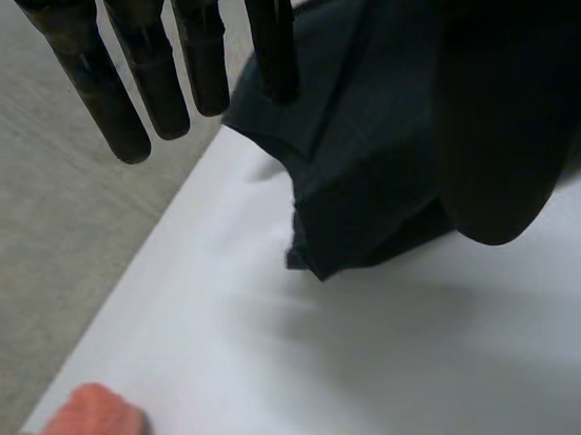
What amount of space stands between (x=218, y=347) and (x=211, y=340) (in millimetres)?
13

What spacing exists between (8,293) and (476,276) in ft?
1.659

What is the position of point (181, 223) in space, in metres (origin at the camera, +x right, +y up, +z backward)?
(-0.125, -0.007, -0.472)

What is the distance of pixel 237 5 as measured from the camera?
2.208ft

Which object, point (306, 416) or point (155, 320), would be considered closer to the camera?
point (306, 416)

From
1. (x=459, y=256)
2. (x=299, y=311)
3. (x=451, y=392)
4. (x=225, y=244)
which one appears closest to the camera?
(x=451, y=392)

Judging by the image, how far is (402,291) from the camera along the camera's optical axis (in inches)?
7.02

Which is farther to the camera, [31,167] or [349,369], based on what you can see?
[31,167]

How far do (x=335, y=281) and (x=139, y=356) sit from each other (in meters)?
0.200

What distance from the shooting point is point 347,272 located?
21.1cm

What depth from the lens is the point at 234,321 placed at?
25.5 centimetres

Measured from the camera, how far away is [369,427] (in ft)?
0.493

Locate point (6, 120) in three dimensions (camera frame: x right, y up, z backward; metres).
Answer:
(-0.338, 0.116, -0.473)

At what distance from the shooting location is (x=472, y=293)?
155 millimetres

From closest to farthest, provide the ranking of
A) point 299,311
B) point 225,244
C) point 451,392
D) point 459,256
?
point 451,392
point 459,256
point 299,311
point 225,244

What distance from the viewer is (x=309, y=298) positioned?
8.58 inches

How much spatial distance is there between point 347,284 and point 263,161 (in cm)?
21.2

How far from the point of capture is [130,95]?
1.846 feet

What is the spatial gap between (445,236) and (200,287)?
202 mm

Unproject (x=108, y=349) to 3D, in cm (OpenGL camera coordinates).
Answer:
(-18.0, -13.0, -40.0)

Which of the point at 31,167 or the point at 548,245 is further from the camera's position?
the point at 31,167

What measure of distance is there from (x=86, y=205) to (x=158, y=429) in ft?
1.185

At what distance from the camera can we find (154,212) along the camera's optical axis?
1.877ft
